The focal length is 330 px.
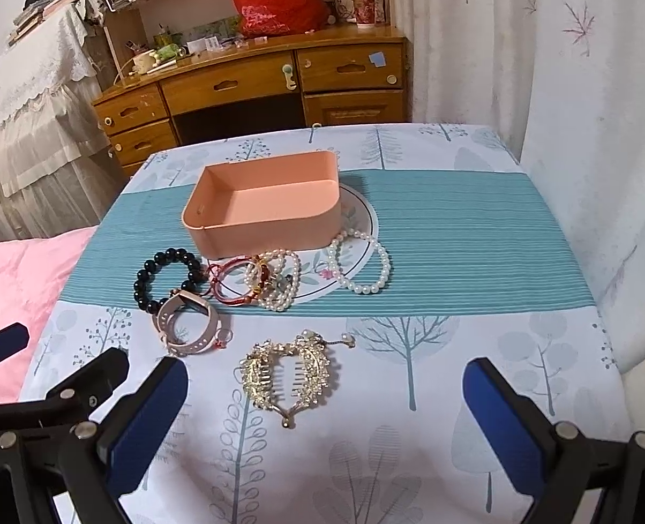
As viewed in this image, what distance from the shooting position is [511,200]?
36.8 centimetres

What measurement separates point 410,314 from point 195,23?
1.631m

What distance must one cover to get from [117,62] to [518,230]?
1.586 metres

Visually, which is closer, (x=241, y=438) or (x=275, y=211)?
(x=241, y=438)

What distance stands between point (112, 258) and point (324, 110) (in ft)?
2.828

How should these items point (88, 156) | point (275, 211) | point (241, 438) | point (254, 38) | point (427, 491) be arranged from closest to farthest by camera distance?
point (427, 491) → point (241, 438) → point (275, 211) → point (254, 38) → point (88, 156)

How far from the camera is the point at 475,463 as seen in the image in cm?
18.9

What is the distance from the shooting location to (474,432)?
205 millimetres

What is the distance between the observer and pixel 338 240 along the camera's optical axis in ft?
1.149

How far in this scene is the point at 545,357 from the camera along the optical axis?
232 millimetres

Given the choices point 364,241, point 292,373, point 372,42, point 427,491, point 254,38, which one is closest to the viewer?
point 427,491

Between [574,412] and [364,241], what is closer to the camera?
[574,412]

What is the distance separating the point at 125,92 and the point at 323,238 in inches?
44.41

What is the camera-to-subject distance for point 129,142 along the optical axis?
110.2cm

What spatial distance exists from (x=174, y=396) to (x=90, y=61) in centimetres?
155.0

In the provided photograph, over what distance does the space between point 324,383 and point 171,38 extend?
167.7cm

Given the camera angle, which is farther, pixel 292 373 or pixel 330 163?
pixel 330 163

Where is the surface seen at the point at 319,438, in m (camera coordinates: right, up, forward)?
(-0.002, -0.132, 0.221)

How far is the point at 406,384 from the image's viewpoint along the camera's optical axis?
9.50 inches

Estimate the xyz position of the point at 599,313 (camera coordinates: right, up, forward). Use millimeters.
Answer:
(283, -52, 244)

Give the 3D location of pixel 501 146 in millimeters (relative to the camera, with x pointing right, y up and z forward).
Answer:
(293, 191, 457)

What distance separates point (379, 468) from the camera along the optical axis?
0.200 m

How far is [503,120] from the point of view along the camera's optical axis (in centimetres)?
48.7
